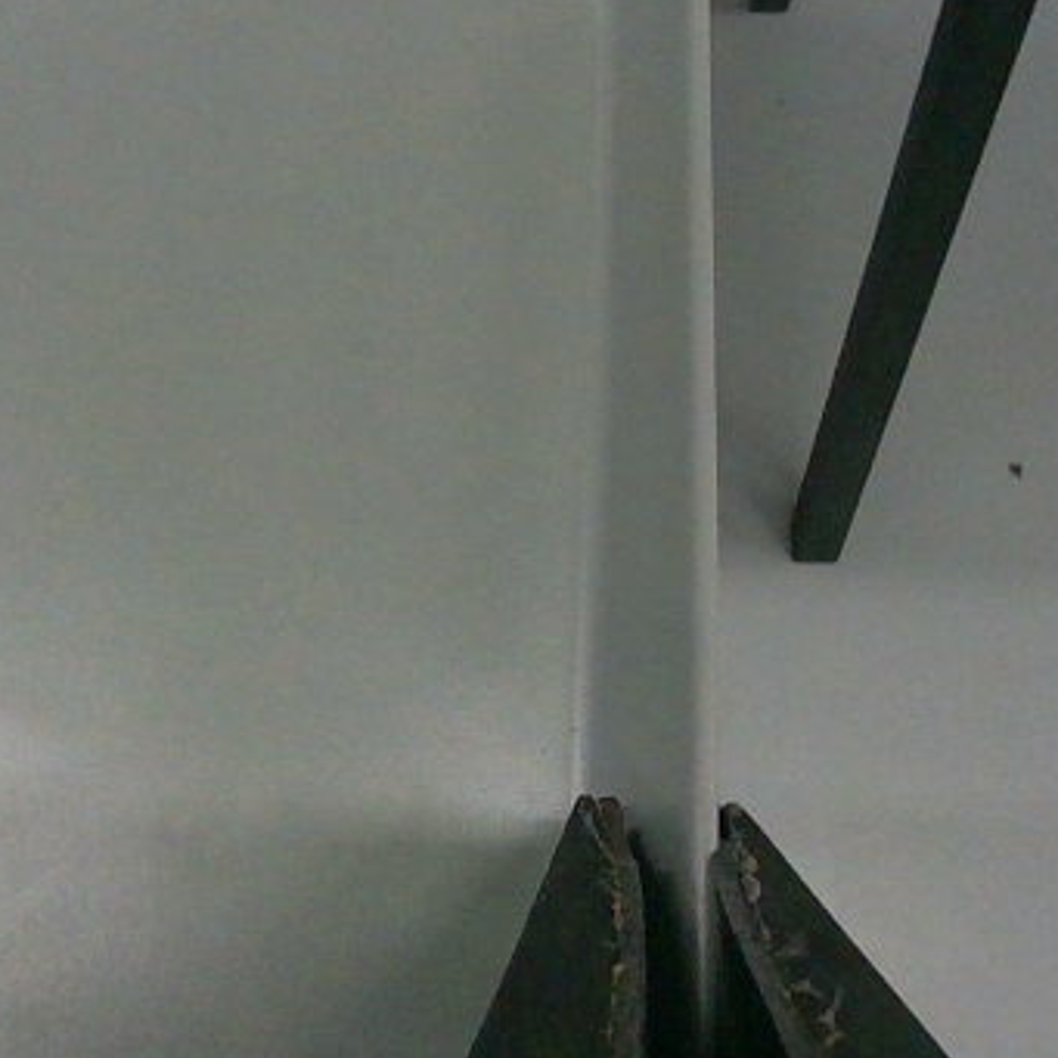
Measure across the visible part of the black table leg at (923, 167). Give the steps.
Real size ~ 4.2 cm
Endpoints: (897, 158), (970, 183)
Size in pixels = sqrt((970 - 897)**2 + (183 - 158)**2) = 77 px
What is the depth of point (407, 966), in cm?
10.1
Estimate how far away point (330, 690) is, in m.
0.111
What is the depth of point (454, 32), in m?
0.142
